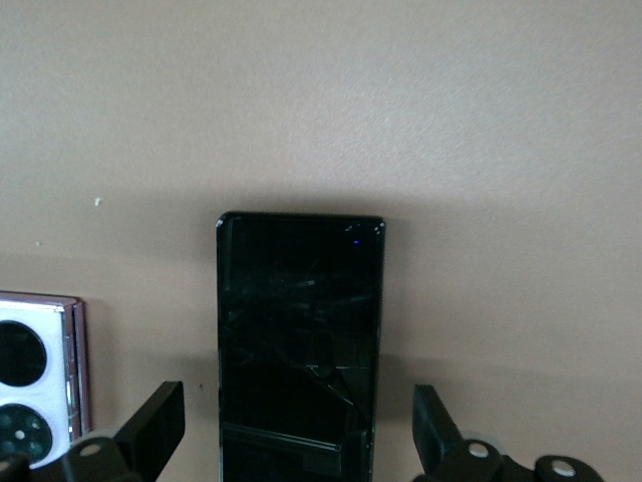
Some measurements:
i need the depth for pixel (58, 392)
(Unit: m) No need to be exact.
0.18 m

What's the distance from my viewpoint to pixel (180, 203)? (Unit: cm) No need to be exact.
17 cm

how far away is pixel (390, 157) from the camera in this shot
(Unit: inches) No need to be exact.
6 in

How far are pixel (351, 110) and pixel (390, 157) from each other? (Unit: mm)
24 mm

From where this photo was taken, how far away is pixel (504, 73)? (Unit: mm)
150 mm

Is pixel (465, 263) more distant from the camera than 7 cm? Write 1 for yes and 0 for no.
1

